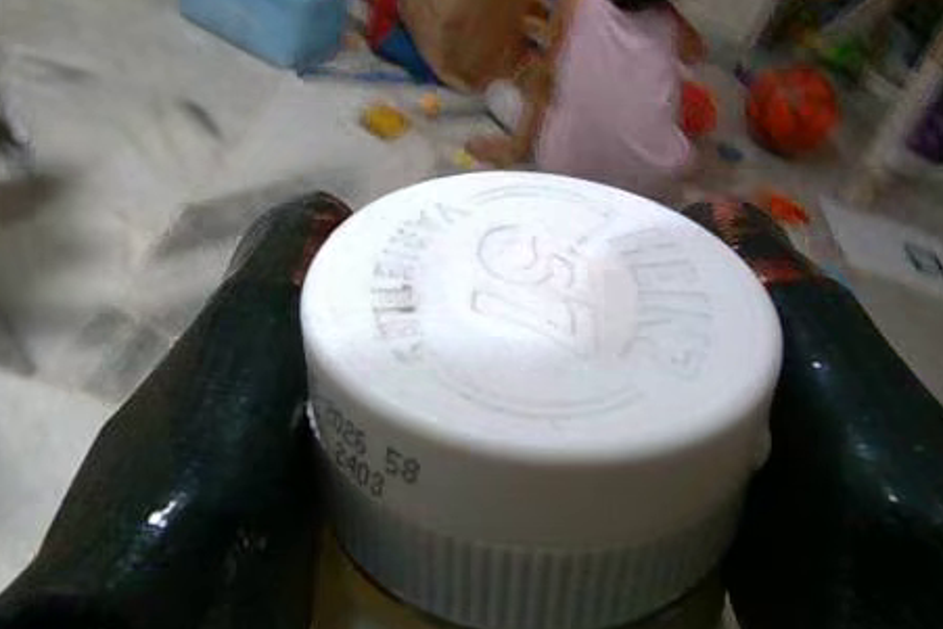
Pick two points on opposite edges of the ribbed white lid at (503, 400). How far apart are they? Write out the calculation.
True span: about 3.4 cm
Endpoints: (307, 371), (768, 440)
Span in the image = sqrt((768 - 307)^2 + (440 - 371)^2) = 466 px
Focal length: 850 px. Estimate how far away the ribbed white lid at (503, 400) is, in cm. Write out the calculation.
Depth = focal length * true span / span in the image = 850 * 3.4 / 466 = 6.2 cm
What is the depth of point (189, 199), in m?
1.20
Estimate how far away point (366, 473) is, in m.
0.06
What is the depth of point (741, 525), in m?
0.07
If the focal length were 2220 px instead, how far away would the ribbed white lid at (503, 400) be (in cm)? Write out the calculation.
Depth = focal length * true span / span in the image = 2220 * 3.4 / 466 = 16.2 cm
